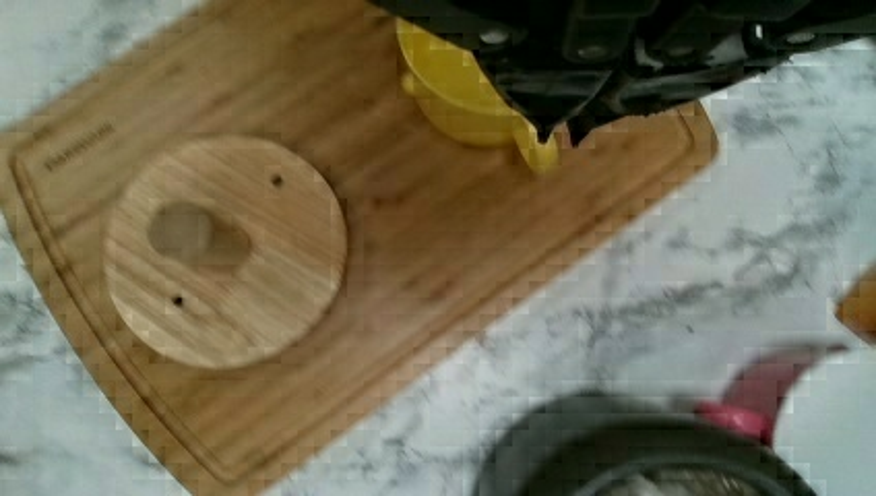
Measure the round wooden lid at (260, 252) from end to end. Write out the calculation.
Physical size ~ 14.2 cm
Edge pixels: (106, 252), (346, 252)
Size in pixels = 346 - 106 = 240 px
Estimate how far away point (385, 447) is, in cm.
40.5
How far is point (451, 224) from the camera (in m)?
0.412
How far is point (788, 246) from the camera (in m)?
0.428
